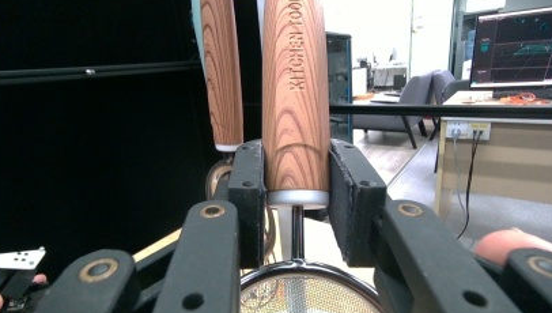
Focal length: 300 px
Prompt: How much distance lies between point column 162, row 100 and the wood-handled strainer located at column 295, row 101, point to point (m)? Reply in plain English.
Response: Straight-line distance, point column 162, row 100 to the wood-handled strainer located at column 295, row 101: 1.31 metres.

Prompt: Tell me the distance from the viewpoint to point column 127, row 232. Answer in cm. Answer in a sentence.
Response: The estimated depth of point column 127, row 232 from the camera is 125 centimetres.

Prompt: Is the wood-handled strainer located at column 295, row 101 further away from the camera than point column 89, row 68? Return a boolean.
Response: false

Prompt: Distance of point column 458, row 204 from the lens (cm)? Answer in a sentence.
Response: Seen from the camera, point column 458, row 204 lies at a depth of 183 centimetres.

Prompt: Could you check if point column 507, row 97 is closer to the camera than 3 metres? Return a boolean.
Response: true

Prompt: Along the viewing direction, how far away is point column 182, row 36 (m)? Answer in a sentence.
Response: From the viewpoint of this photo, point column 182, row 36 is 1.31 metres away.

